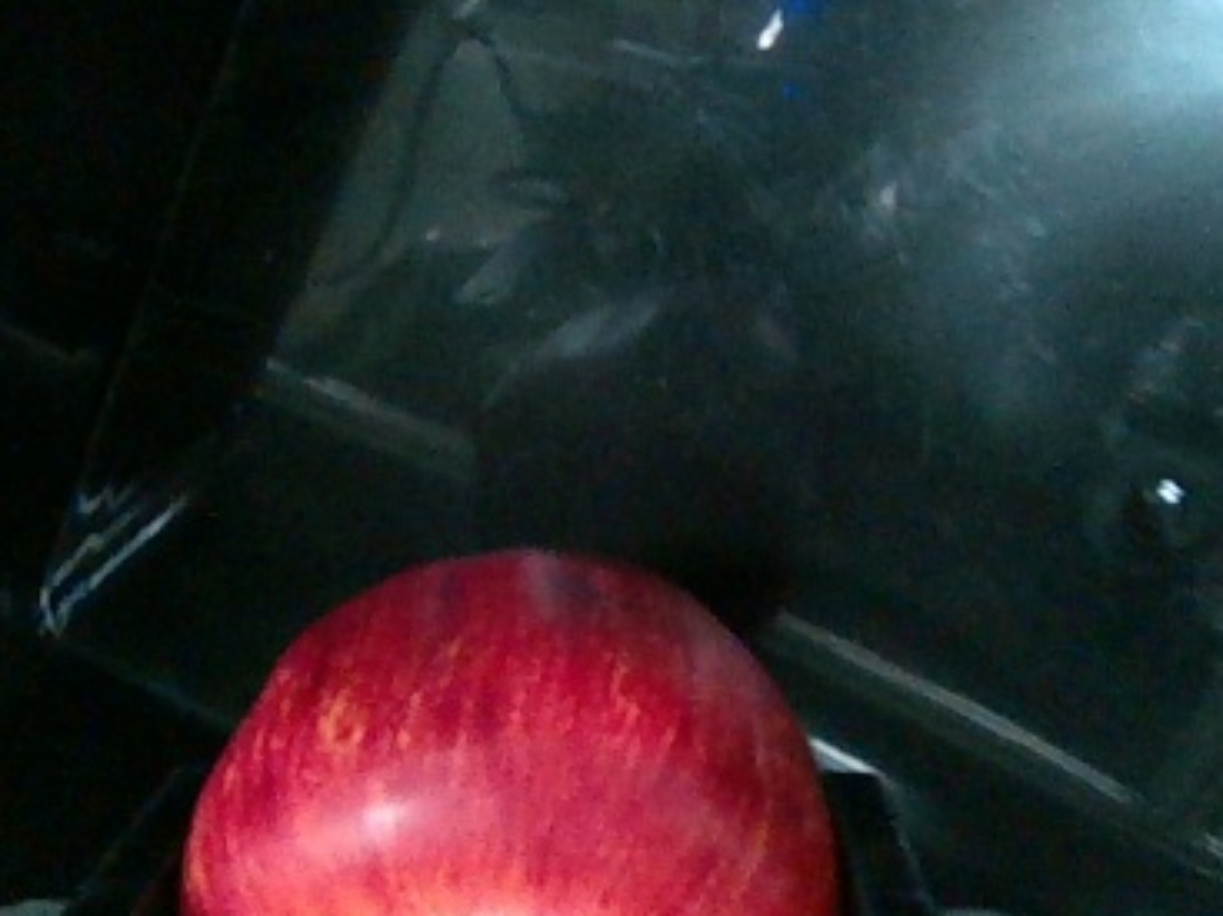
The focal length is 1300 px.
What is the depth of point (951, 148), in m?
0.171
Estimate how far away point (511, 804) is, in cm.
11.7
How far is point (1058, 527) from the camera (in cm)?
18.4
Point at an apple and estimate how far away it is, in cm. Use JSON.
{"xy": [504, 877], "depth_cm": 11.6}
